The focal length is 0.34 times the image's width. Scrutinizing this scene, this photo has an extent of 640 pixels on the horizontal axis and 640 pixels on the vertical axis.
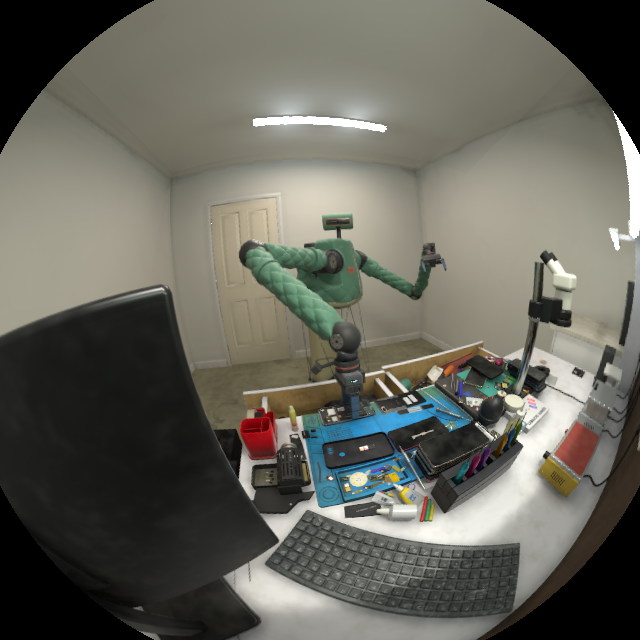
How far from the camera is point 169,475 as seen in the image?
74mm

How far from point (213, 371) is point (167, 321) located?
2.778 metres

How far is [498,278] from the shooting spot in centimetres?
156.9

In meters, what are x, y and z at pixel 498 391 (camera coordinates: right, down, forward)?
(0.554, 0.222, 0.488)

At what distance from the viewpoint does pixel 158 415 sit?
0.073 metres

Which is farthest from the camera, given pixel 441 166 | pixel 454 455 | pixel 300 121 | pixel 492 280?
pixel 441 166

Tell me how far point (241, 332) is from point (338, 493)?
2.431 m

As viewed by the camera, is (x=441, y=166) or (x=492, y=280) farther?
(x=441, y=166)

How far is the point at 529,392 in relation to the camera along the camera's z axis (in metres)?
0.455

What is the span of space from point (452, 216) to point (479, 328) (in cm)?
131.6

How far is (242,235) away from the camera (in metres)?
2.256

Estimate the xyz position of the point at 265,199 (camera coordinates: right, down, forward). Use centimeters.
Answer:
(-63.0, -139.4, 219.5)

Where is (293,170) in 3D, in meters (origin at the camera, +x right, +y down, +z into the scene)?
(-0.316, -1.781, 2.153)

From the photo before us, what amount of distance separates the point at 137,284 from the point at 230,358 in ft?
4.879

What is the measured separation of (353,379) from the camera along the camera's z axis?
1.713 feet

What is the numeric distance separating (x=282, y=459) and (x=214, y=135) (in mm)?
2315

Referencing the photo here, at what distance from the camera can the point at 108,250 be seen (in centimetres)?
100.6

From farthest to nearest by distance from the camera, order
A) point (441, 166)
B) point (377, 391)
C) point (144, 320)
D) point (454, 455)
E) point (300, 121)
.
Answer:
point (441, 166), point (300, 121), point (377, 391), point (454, 455), point (144, 320)

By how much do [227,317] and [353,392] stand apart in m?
2.281

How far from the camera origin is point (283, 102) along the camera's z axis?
103.2 centimetres

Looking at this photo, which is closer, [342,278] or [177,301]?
[342,278]

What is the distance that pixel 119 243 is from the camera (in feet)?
3.717

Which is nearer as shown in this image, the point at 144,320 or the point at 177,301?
the point at 144,320
